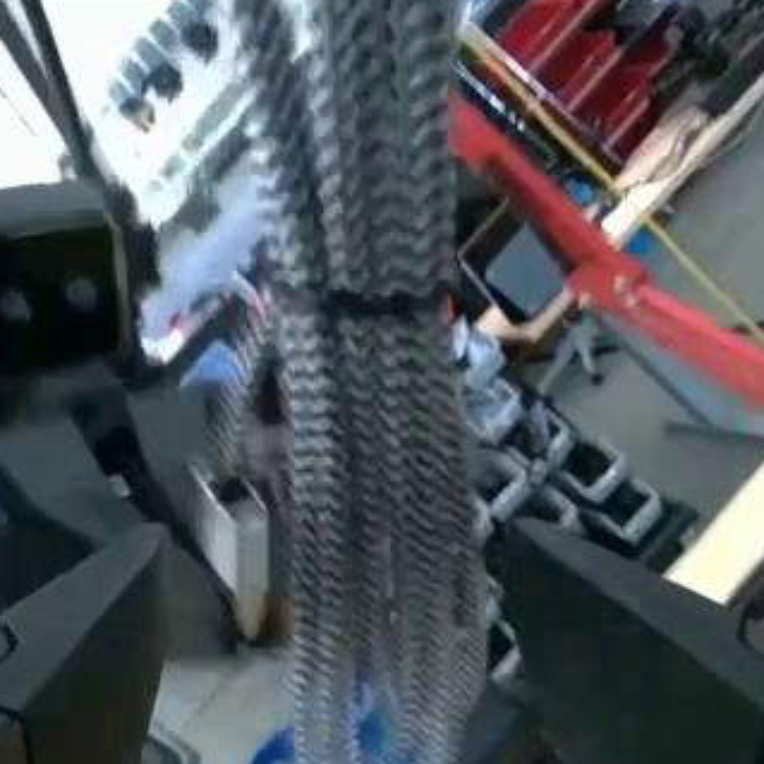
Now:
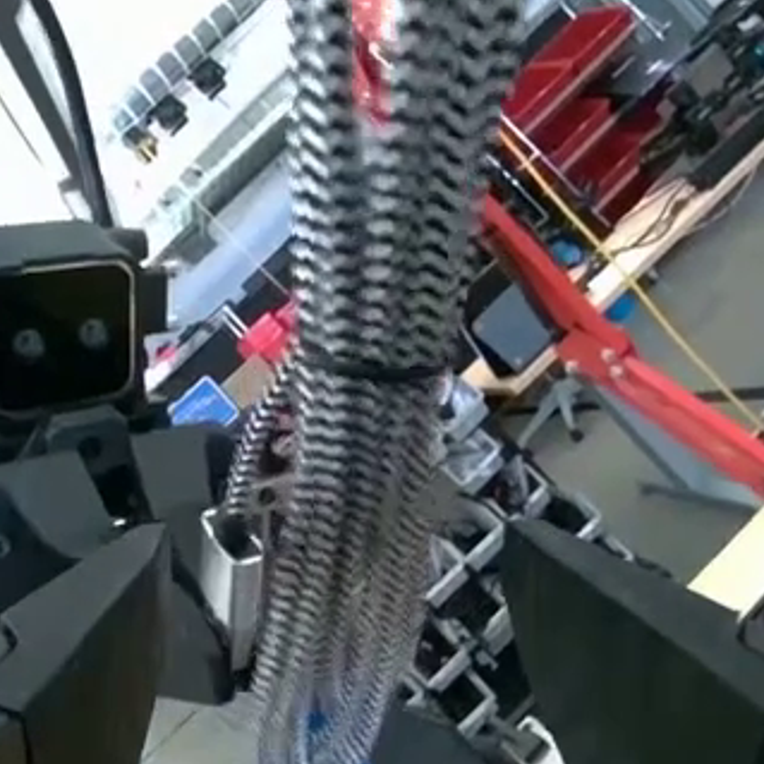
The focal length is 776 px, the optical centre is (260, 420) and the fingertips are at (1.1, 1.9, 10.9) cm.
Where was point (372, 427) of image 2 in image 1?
[359, 374]
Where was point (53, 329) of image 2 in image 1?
[39, 290]
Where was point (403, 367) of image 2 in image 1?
[381, 298]
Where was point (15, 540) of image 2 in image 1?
[12, 511]
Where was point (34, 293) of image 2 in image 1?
[17, 255]
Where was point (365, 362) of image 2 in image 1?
[335, 295]
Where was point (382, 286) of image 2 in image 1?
[338, 201]
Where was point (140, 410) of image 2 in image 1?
[137, 373]
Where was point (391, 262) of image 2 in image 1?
[347, 171]
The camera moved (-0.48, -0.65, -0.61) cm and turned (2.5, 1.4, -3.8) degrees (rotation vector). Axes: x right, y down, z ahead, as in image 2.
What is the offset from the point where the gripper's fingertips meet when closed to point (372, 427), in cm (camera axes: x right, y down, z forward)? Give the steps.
In image 1: (359, 374)
Lens distortion: small
Corrected for the turn = (359, 374) rotated by (-2.5, -1.4, 3.8) degrees = (341, 414)
Parallax in x = 341 - 372 = -31 px
Pixels from centre = 341 - 260 = 81 px
Depth = (focal length * move right - pixels from centre * move ahead) / parallax = (776 * (-0.48) - 81 * (-0.61)) / (-31) = (-372.48 - (-49.41)) / (-31) = -323.07 / (-31) = 10.4 cm
Right of the camera = (x - centre x) * depth / focal length = (372 - 260) * 10.4 / 776 = 1.5 cm
Down from the camera = (y - centre y) * depth / focal length = (427 - 420) * 10.4 / 776 = 0.1 cm
From the fingertips = (right, down, depth) - fingertips = (1.5, 0.1, 10.4) - (1.1, 1.9, 10.9) = (0.4, -1.8, -0.5) cm
Between the fingers? no
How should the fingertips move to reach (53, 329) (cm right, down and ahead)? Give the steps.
In image 1: (39, 290)
Lens distortion: small
Corrected for the turn = (39, 290) rotated by (-2.5, -1.4, 3.8) degrees = (28, 309)
Parallax in x = 28 - 53 = -25 px
Pixels from centre = 28 - 260 = -232 px
Depth = (focal length * move right - pixels from centre * move ahead) / parallax = (776 * (-0.48) - (-232) * (-0.61)) / (-25) = (-372.48 - 141.52) / (-25) = -514 / (-25) = 20.6 cm
Right of the camera = (x - centre x) * depth / focal length = (53 - 260) * 20.6 / 776 = -5.5 cm
Down from the camera = (y - centre y) * depth / focal length = (329 - 420) * 20.6 / 776 = -2.4 cm
From the fingertips = (right, down, depth) - fingertips = (-5.5, -2.4, 20.6) - (1.1, 1.9, 10.9) = (-6.6, -4.3, 9.7) cm
Between the fingers? no
